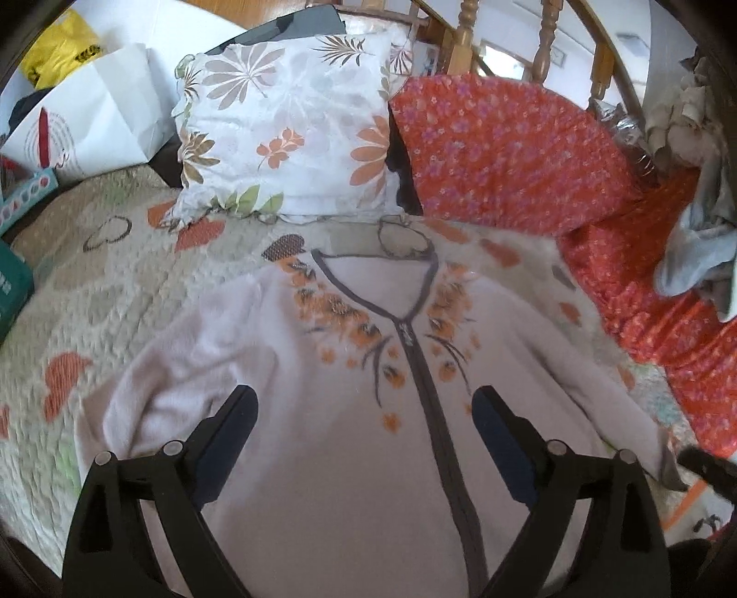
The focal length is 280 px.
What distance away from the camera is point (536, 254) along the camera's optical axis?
0.551 m

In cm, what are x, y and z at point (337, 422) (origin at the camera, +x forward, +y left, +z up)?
(23.1, 2.4, -9.9)

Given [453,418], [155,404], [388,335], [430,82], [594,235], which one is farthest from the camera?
[594,235]

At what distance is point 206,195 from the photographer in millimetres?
408

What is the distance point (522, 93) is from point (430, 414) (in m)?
0.630

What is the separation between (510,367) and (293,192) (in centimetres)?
41.8

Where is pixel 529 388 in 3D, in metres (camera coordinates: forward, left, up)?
(0.288, -0.197, -0.096)

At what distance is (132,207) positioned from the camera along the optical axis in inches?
16.11

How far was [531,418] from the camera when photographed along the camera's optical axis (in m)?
0.257

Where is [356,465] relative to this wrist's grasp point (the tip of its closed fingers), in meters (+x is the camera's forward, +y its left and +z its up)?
(0.074, 0.007, -0.092)

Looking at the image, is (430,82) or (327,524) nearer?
(327,524)

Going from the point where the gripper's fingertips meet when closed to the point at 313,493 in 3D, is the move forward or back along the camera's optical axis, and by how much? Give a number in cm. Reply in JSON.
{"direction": "forward", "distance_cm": 5.0}

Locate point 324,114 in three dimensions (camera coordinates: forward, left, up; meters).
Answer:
(0.391, 0.068, 0.323)

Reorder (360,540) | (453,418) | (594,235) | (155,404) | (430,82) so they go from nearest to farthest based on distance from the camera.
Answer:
(360,540), (155,404), (453,418), (430,82), (594,235)

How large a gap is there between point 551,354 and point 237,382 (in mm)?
372

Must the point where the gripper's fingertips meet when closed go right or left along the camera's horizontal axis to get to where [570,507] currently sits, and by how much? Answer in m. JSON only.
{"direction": "right", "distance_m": 0.049}

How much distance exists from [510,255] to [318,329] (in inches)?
16.58

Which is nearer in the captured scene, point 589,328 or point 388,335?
point 388,335

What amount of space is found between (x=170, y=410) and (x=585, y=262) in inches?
31.71

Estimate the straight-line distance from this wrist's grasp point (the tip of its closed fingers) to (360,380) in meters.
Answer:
0.139

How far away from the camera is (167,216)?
1.283ft

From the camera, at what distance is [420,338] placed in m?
0.314

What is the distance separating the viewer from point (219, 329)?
0.926 ft

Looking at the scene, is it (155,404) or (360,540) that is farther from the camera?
(155,404)

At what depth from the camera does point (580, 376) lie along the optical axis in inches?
12.83

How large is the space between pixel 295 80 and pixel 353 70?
101 millimetres

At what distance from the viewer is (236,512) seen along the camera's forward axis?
0.155m
